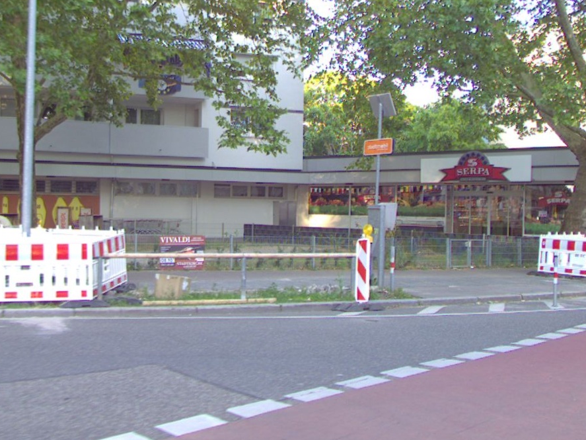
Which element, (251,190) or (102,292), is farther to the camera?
(251,190)

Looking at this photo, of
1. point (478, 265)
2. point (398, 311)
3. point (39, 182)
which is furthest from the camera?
point (39, 182)

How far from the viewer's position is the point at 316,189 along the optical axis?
116 ft

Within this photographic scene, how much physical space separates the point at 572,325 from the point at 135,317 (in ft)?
20.4

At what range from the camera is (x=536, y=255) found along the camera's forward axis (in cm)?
2352

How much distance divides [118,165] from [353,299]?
731 inches

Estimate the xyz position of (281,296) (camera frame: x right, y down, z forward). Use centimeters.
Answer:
(-23, 130, 1180)

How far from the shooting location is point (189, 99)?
32148 mm

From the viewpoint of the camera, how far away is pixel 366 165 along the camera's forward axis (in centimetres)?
2832

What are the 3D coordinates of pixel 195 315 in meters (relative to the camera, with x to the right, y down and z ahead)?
(-1.44, 1.38, 9.71)

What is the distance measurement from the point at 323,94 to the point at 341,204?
4395cm

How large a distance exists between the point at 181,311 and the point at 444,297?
527 centimetres

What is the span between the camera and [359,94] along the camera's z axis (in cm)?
2578

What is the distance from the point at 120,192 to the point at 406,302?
20.5 m

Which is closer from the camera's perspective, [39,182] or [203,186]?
[39,182]

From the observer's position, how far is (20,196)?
74.9 feet

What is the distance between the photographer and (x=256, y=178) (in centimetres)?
3115

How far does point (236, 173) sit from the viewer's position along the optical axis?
30648 millimetres

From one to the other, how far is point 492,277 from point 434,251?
727cm

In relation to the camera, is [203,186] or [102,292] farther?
[203,186]

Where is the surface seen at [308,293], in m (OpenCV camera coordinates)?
(0.24, 1.28, 12.20)

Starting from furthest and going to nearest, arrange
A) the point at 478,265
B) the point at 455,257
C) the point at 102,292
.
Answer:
the point at 455,257 → the point at 478,265 → the point at 102,292

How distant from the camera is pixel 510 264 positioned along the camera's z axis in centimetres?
2158
